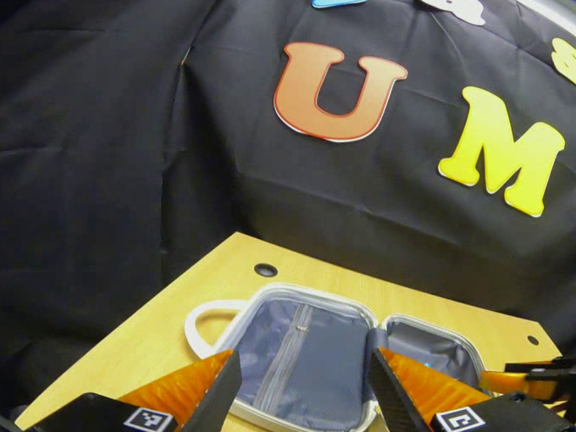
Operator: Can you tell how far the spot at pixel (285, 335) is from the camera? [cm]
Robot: 32.7 cm
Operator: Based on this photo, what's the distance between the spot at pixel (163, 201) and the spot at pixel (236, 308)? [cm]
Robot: 44.2 cm
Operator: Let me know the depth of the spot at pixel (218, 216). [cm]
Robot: 69.4 cm
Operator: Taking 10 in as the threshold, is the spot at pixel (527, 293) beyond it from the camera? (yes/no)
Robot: yes
